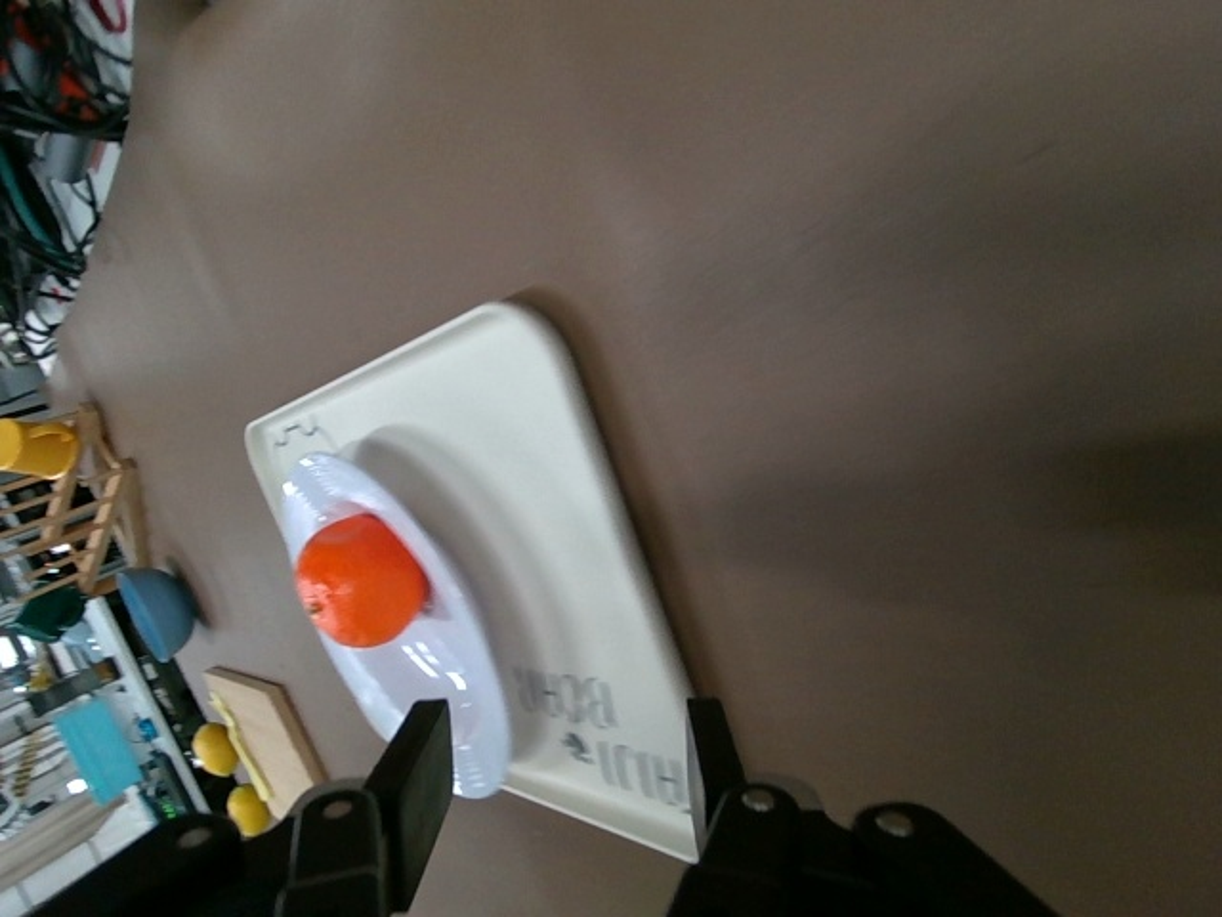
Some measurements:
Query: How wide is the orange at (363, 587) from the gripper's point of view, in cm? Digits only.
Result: 7.2
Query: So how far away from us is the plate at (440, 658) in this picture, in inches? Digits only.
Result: 18.7
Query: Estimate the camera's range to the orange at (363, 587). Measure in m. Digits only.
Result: 0.404
